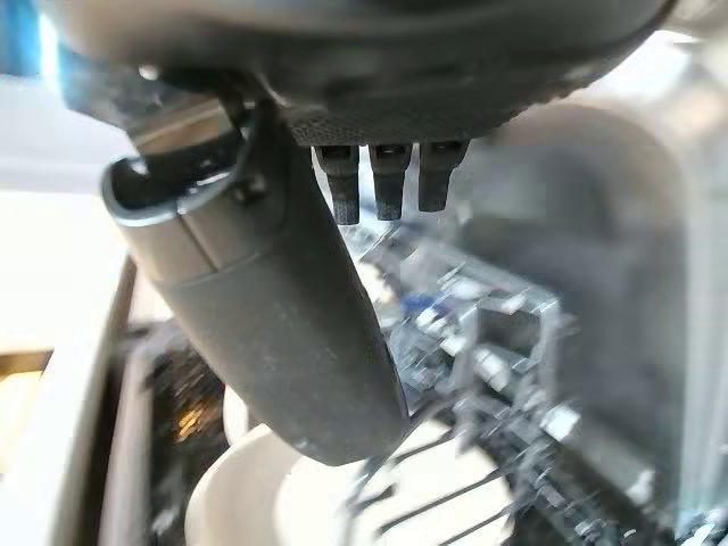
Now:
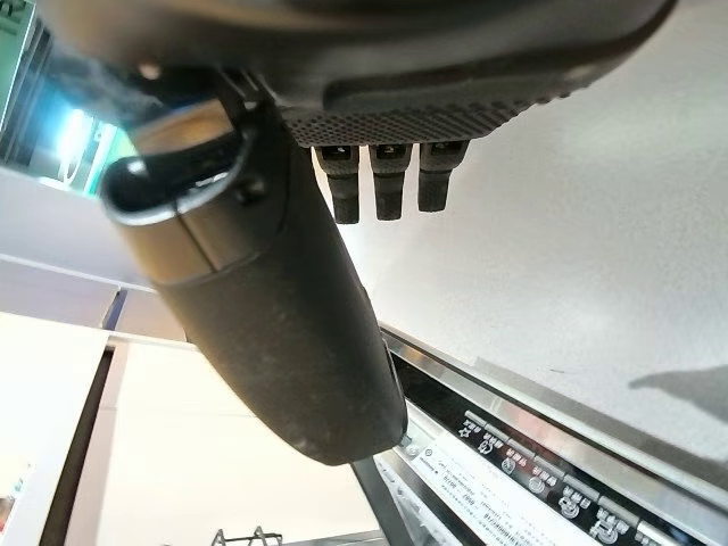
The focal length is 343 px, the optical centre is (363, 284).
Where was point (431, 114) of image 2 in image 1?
on the gripper
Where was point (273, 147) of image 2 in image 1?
on the gripper
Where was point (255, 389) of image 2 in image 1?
on the gripper
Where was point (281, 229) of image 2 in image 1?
on the gripper
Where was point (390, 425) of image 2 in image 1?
on the gripper
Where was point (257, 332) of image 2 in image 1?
on the gripper
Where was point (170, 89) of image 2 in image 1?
on the gripper
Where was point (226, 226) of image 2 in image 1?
on the gripper
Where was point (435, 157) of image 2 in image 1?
on the gripper
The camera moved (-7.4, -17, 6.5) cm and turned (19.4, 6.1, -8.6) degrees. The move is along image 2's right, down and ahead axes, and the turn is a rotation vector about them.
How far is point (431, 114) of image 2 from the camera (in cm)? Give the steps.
Match in image 1: it moves with the camera, so can't triangulate
Depth by eye ≈ 7.0 cm
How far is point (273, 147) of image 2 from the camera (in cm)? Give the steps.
Match in image 1: it moves with the camera, so can't triangulate
Depth by eye ≈ 5.2 cm
